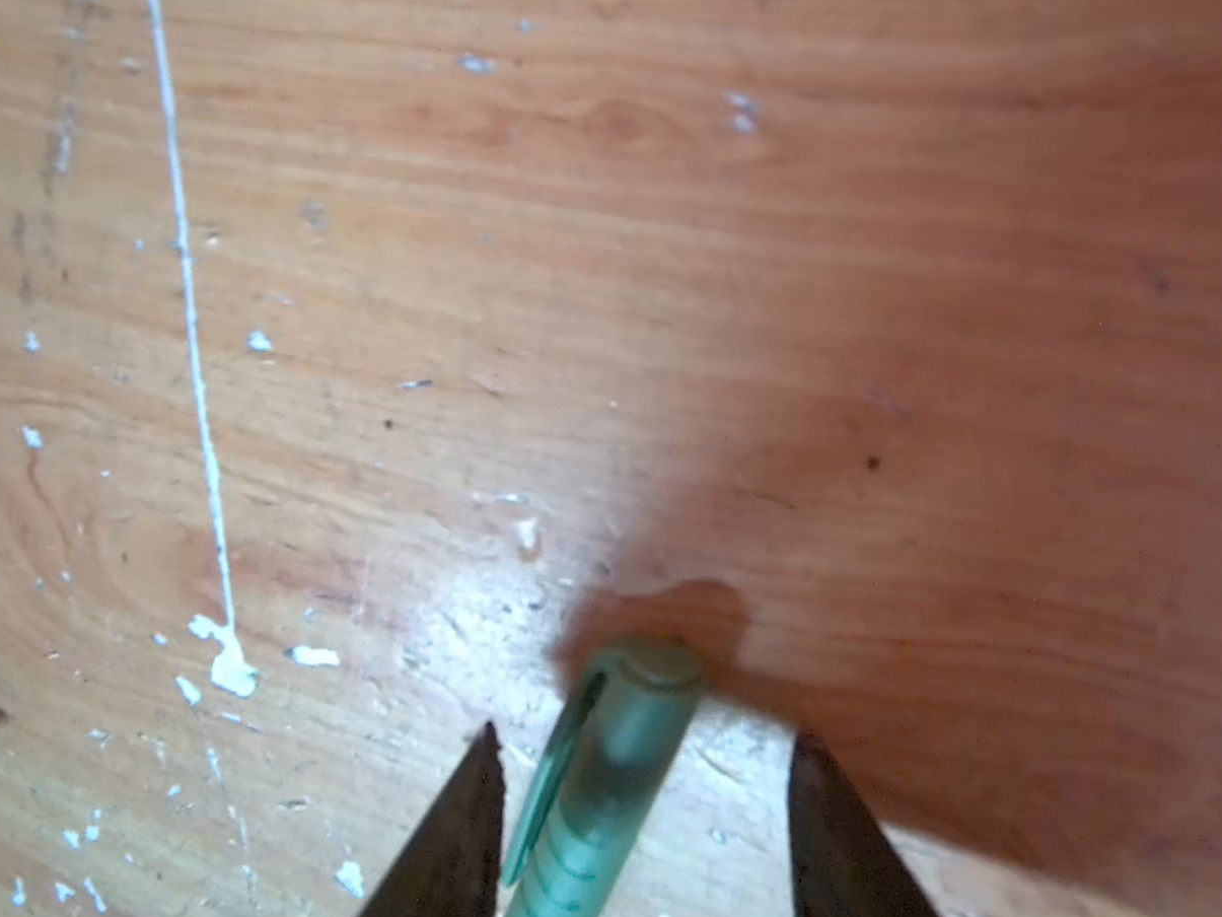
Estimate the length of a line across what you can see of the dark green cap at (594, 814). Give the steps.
True span ≈ 1.8 cm
Edges: (531, 784), (638, 835)
Apparent span = sqrt((638 - 531)^2 + (835 - 784)^2) = 119 px
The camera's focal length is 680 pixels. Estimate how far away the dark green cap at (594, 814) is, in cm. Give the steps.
Depth = focal length * true span / apparent span = 680 * 1.8 / 119 = 10.3 cm
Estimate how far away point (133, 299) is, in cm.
11.9
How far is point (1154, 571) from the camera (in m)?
0.079
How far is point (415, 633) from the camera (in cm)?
11.4
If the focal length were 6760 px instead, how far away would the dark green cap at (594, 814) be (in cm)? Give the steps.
Depth = focal length * true span / apparent span = 6760 * 1.8 / 119 = 102.3 cm
